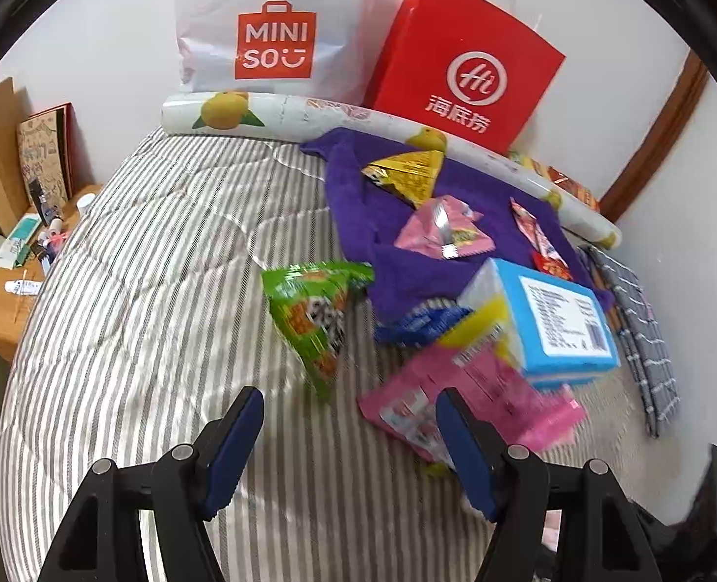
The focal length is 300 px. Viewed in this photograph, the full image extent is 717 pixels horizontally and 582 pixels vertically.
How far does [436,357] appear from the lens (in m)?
0.163

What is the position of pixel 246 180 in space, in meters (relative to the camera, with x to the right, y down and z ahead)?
(-0.109, -0.111, 0.270)

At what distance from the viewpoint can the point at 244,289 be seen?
197 mm

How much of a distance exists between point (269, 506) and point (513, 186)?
1.560ft

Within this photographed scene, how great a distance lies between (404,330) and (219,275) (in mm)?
133

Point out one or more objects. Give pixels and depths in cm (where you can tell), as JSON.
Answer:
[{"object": "rolled mat", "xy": [276, 115], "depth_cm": 29.1}, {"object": "green triangular packet", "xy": [315, 317], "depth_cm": 14.9}, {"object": "wooden bedside table", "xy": [3, 296]}, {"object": "blue tissue pack", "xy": [551, 320], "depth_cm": 18.8}, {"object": "white Miniso bag", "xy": [270, 36]}, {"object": "purple towel", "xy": [378, 228]}]

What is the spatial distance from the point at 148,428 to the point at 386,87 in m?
0.430

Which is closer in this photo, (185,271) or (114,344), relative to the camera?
(114,344)

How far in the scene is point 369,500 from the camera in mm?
138

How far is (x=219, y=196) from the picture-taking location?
247 millimetres

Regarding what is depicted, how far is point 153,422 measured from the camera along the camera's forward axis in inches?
4.93

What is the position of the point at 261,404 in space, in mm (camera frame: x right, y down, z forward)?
(-38, 44, 107)

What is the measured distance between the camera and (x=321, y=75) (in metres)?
0.285

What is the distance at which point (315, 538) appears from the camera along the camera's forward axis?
0.117 metres

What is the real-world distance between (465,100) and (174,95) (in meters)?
0.374

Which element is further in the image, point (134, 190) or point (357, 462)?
point (134, 190)

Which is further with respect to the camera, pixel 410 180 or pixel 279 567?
pixel 410 180

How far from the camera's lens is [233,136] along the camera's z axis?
12.46 inches
